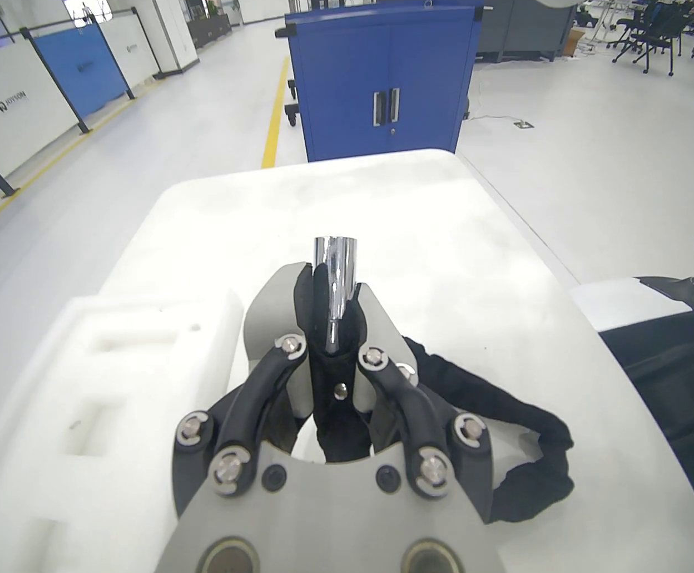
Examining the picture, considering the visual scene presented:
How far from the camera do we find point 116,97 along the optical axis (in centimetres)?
340.8

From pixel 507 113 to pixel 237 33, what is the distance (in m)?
6.49

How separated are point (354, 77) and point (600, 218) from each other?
1.39m

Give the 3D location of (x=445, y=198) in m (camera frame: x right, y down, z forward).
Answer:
(0.160, -0.143, 0.437)

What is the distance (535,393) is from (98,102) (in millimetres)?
5096

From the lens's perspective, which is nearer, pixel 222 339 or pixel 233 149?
pixel 222 339

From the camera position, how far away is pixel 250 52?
4.83 metres

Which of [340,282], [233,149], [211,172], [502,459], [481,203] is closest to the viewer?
[340,282]

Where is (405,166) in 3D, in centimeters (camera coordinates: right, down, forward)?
(11.2, -22.9, 51.4)

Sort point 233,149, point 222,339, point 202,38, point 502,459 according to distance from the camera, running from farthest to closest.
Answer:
point 202,38 > point 233,149 > point 222,339 > point 502,459

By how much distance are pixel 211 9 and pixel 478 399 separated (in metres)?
7.93

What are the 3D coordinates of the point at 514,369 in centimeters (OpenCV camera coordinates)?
(15.5, 7.6, 24.6)

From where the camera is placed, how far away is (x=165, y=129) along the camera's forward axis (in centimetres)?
257.4

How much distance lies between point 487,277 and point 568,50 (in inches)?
211.10

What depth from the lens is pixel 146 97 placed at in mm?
3662

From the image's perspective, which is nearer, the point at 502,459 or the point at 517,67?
the point at 502,459

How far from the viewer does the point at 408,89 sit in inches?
36.20

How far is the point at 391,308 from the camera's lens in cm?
30.3

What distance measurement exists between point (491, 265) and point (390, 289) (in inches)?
5.20

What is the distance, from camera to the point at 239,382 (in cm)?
25.6

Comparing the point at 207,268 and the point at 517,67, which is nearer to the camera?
the point at 207,268

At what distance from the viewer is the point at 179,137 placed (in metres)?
2.38

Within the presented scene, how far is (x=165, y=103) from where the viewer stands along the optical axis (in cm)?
325.7
